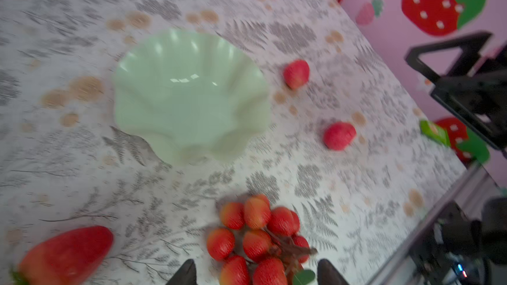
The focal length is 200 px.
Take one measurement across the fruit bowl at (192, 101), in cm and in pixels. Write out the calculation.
Physical size ~ 22.1 cm
Edge pixels: (114, 99), (268, 91)
Size in pixels = sqrt((268 - 114)**2 + (99 - 91)**2) = 154 px
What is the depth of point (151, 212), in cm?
27.4
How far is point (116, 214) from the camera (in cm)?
26.2
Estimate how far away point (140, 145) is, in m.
0.301
